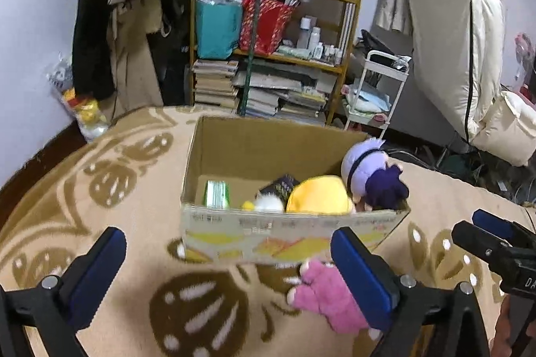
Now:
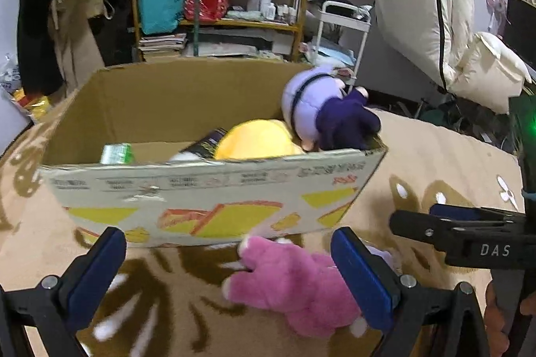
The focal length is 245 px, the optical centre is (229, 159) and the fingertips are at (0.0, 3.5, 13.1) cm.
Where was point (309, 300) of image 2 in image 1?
[346, 308]
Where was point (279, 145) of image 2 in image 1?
[340, 199]
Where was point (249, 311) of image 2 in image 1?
[303, 314]
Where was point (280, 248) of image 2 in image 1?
[331, 270]
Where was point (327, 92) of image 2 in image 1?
[377, 164]
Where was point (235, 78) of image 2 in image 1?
[310, 140]
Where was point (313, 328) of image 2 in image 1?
[346, 328]
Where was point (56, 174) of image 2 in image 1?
[197, 211]
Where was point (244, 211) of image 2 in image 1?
[313, 243]
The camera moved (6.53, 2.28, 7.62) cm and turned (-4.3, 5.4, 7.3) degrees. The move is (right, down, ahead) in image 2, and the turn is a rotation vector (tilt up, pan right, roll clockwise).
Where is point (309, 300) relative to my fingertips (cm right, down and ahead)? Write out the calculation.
Same point in image 1: (346, 308)
Lens distortion: too large to triangulate
Depth ≈ 14.9 cm
Right of the camera ≈ 5.9 cm
Down from the camera ≈ 10.3 cm
Offset = (right, down, depth) − fingertips = (5.9, 10.3, 14.9) − (0.0, 3.5, 13.1) = (5.9, 6.8, 1.8) cm
Between the fingers? no
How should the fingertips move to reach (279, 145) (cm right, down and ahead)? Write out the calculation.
Same point in image 1: (340, 199)
Lens distortion: too large to triangulate
Depth ≈ 19.0 cm
Right of the camera = (x − centre x) × depth ÷ focal length = (279 − 229) × 19.0 ÷ 245 = 3.9 cm
Down from the camera = (y − centre y) × depth ÷ focal length = (145 − 159) × 19.0 ÷ 245 = -1.1 cm
Offset = (right, down, depth) − fingertips = (3.9, -1.1, 19.0) − (0.0, 3.5, 13.1) = (3.9, -4.6, 5.9) cm
Between the fingers? no
